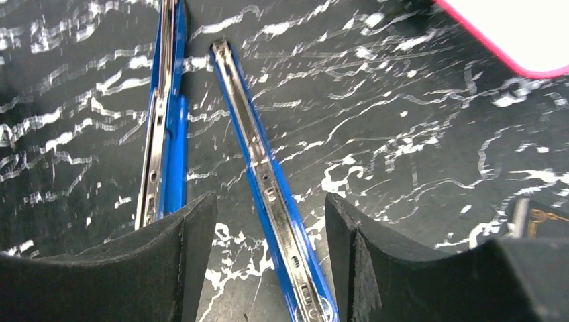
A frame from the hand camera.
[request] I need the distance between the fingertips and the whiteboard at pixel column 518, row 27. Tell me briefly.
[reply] About 25.4 centimetres straight-line.
